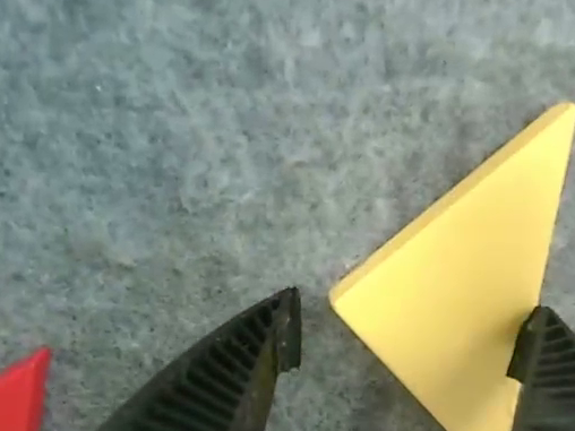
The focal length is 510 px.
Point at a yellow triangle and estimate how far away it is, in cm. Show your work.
Pixel: (438, 303)
Edges: (371, 255), (539, 291)
Apparent span = sqrt((539 - 371)**2 + (291 - 255)**2) = 172 px
Real span ~ 4.8 cm
Distance = focal length * real span / apparent span = 510 * 4.8 / 172 = 14.2 cm
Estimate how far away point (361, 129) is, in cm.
13.5
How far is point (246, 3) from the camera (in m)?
0.12
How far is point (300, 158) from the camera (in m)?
0.13
